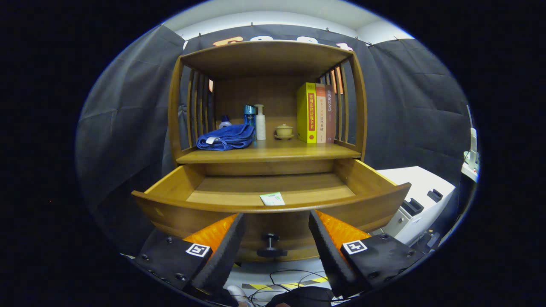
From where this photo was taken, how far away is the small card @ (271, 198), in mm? 387 millimetres.
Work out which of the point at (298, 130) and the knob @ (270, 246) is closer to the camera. That would be the knob @ (270, 246).
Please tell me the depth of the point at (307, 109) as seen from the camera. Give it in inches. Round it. That's 21 inches.
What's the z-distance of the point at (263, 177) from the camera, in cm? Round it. The camera is 53 centimetres from the point at (263, 177).
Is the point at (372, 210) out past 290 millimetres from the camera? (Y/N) N
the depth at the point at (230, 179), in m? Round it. 0.51 metres from the camera.
